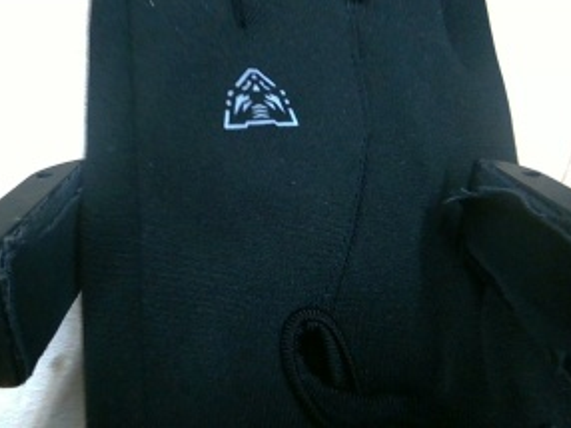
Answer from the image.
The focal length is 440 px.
the small white logo width (real) ... 14 mm
